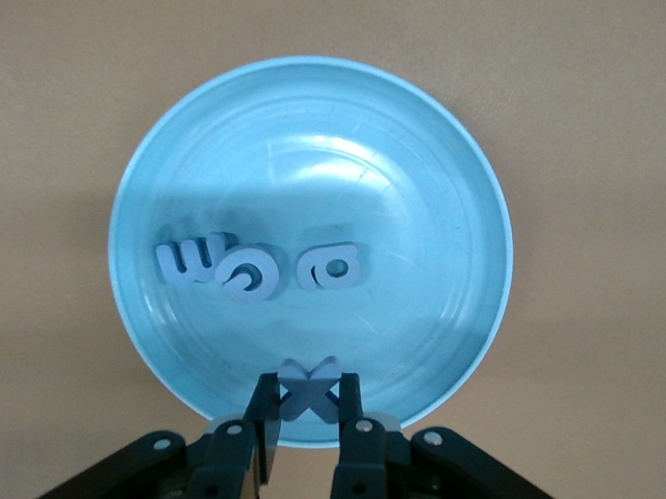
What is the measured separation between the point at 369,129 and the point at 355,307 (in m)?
0.09

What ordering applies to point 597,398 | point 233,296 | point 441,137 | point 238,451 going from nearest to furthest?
point 238,451 < point 441,137 < point 233,296 < point 597,398

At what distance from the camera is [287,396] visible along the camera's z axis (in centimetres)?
15.4

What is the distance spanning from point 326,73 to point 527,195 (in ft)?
0.40

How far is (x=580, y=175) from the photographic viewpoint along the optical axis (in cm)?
20.9

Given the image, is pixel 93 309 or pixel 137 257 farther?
pixel 93 309

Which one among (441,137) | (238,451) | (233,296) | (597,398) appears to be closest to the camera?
(238,451)

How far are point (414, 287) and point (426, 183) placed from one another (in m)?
0.06

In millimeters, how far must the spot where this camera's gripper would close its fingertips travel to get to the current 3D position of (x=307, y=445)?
70

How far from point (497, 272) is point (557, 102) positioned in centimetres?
9.1

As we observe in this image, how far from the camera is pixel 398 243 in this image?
8.46 inches

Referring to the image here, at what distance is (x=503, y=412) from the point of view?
0.785ft

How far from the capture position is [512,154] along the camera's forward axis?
207mm

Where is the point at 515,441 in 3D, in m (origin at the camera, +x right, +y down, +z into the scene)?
(0.110, 0.116, 0.243)

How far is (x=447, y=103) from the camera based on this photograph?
0.20 metres

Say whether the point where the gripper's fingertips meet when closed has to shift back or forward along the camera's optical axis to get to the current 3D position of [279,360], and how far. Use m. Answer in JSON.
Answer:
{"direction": "forward", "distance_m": 0.064}

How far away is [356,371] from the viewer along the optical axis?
227 millimetres

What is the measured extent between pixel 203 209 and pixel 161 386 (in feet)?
0.37

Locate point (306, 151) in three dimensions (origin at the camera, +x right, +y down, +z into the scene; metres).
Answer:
(-0.015, -0.051, 0.204)

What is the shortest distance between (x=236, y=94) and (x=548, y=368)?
226mm

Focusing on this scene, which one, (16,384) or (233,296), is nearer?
(233,296)

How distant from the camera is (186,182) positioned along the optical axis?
0.669 ft

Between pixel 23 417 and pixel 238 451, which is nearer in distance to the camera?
pixel 238 451

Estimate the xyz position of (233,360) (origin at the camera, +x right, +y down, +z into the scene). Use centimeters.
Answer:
(-5.7, 6.1, 22.5)

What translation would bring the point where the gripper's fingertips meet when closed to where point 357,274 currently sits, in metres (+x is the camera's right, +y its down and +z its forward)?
(0.023, -0.047, 0.050)

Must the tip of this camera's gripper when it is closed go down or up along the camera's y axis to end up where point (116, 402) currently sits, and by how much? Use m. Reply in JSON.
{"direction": "down", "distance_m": 0.032}

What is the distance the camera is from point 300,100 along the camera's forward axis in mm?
193
